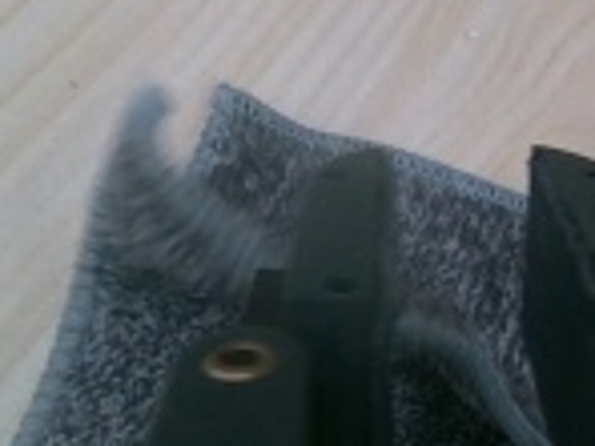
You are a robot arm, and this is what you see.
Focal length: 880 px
I'm checking: the spot at (x=512, y=82) further than 40 cm from the camera? Return a boolean.
false
What's the camera's distance to the spot at (x=227, y=122)?
18.2 cm
Distance of the spot at (x=428, y=311) from the lens?
16.1 cm
Guess how far the spot at (x=6, y=6) is from the lens.
19.3 cm
